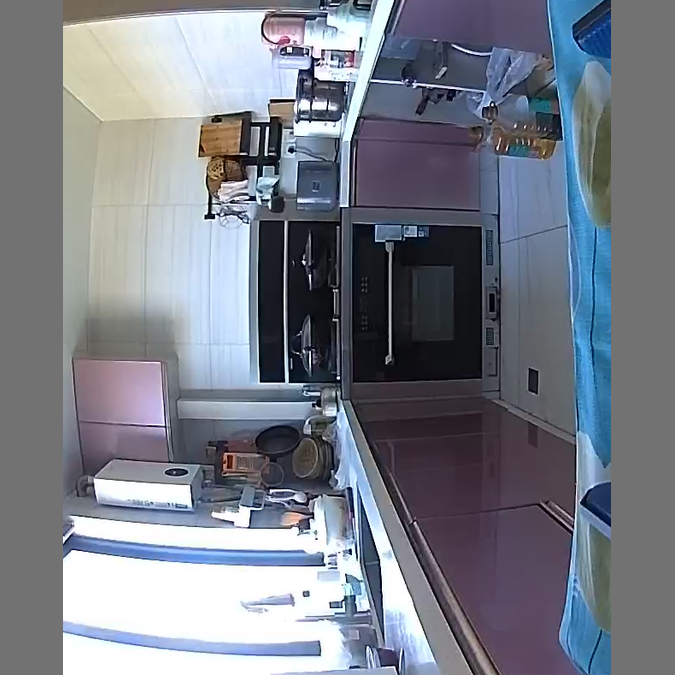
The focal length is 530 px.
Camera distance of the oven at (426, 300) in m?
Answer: 2.50
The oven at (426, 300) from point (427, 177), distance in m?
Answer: 0.60
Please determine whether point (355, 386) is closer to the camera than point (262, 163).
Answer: yes
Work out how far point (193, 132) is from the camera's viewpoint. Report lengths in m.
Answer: 2.91
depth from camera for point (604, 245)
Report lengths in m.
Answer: 0.34
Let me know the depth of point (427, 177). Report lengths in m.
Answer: 2.45
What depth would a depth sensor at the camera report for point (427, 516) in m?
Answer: 1.14
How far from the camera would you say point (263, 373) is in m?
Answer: 2.92
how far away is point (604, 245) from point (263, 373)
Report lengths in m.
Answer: 2.66
